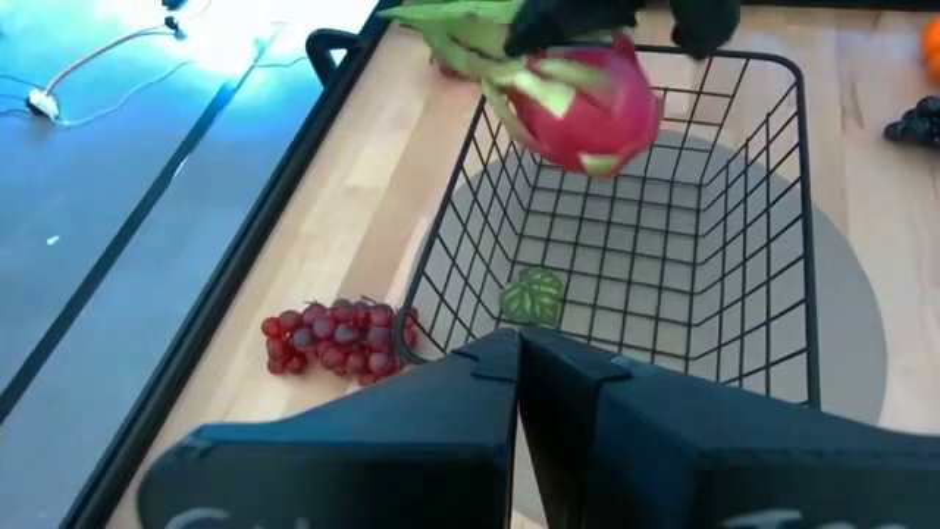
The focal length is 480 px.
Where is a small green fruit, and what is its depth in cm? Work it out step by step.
Pixel: (533, 294)
Edges: (501, 294), (561, 298)
Span in pixels = √((561 − 501)² + (298 − 294)²) = 60 px
Real span ≈ 5.1 cm
Distance = focal length × real span ÷ span in pixels = 480 × 5.1 ÷ 60 = 40.8 cm
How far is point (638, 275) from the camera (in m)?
0.416
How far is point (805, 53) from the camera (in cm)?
51.1
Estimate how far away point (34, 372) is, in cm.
137.7
